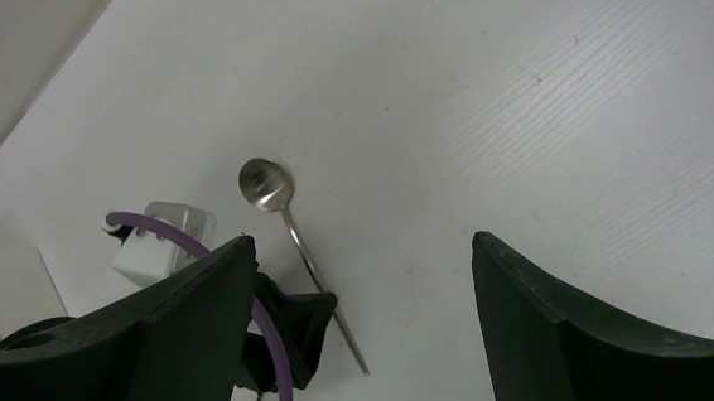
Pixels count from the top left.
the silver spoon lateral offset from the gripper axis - left 9.6 cm
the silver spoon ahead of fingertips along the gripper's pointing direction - 20.2 cm
